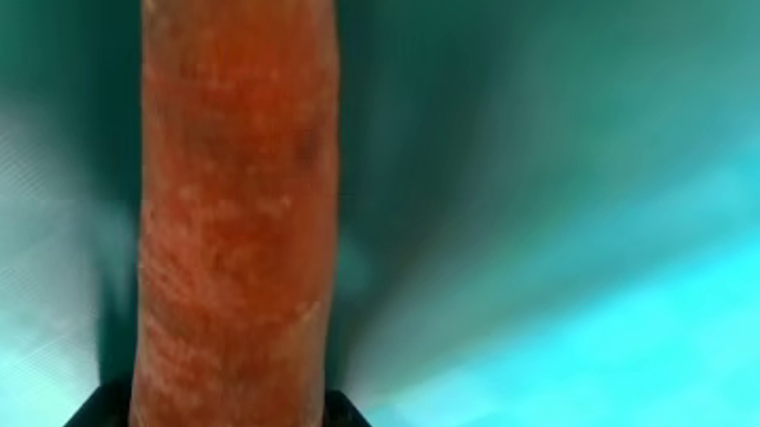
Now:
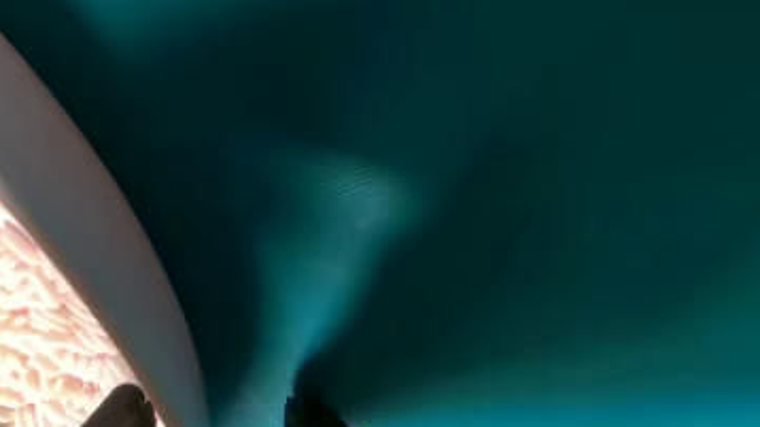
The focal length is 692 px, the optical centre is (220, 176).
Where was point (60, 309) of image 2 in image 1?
out of view
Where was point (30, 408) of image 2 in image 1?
out of view
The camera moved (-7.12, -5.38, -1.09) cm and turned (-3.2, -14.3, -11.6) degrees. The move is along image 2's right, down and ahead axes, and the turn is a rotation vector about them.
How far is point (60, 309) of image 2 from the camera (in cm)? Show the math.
Same point in image 1: out of view, so can't triangulate
Depth by eye ~ 8.8 cm
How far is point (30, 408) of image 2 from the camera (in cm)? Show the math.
Same point in image 1: out of view, so can't triangulate
Depth by eye ~ 10.4 cm
